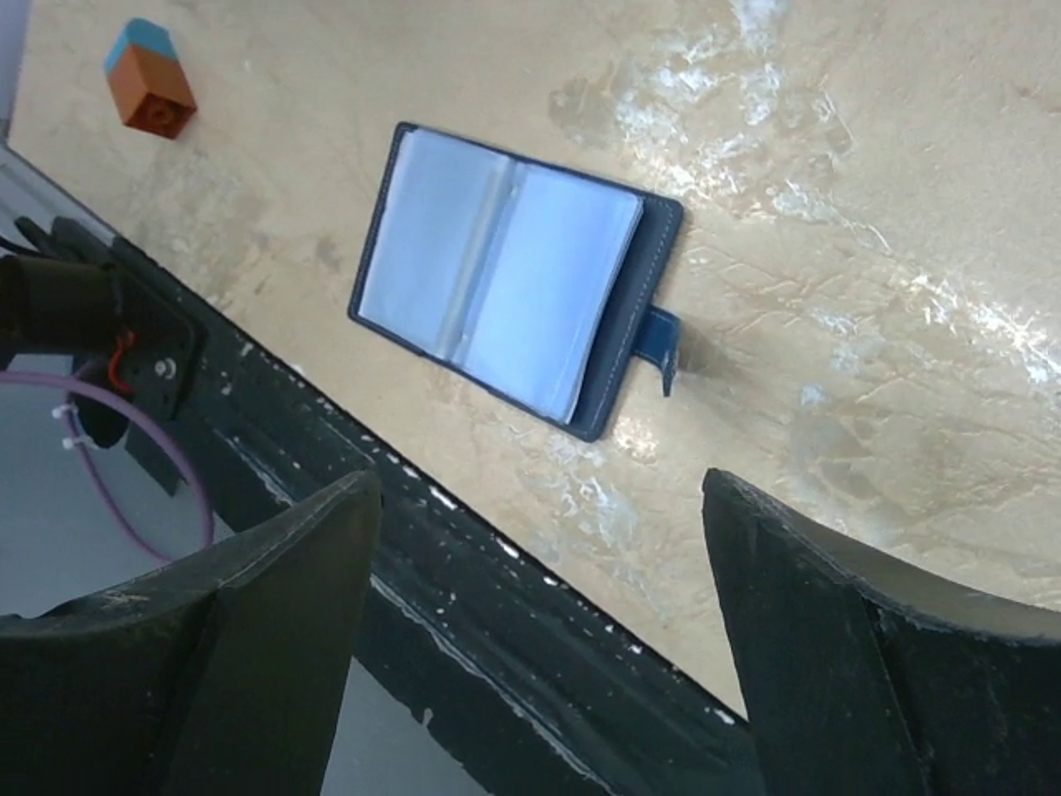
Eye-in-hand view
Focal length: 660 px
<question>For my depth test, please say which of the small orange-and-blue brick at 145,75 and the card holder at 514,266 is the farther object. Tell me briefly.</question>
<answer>The small orange-and-blue brick is more distant.</answer>
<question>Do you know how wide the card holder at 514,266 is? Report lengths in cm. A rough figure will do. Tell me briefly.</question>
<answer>Just about 10 centimeters.</answer>
